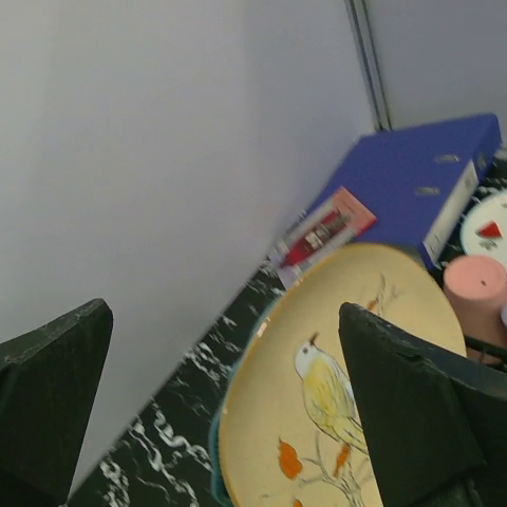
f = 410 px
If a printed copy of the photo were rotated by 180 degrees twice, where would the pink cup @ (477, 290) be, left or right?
Right.
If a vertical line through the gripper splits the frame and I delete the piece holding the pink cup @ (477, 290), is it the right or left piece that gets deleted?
Right.
